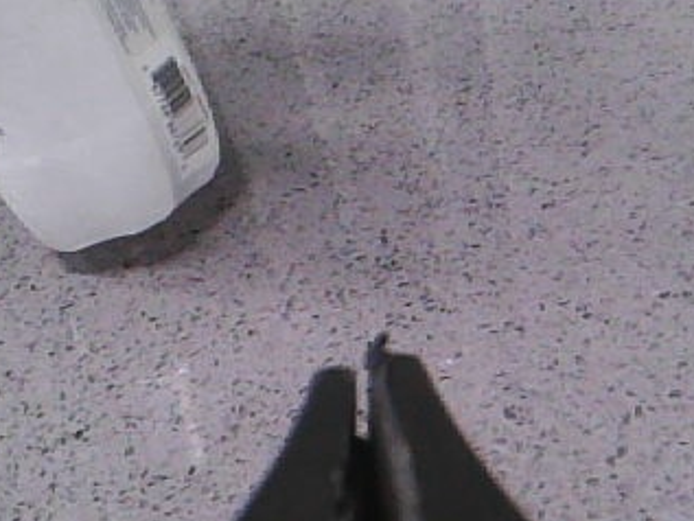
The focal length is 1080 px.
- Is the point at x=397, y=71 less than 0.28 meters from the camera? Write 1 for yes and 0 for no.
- 0
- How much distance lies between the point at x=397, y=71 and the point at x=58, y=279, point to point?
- around 0.15 meters
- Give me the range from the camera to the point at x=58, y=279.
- around 0.35 meters
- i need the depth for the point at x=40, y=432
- around 0.31 meters
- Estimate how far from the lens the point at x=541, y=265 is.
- around 0.32 meters
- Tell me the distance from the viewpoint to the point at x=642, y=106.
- around 0.37 meters
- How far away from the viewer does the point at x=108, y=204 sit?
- around 0.32 meters
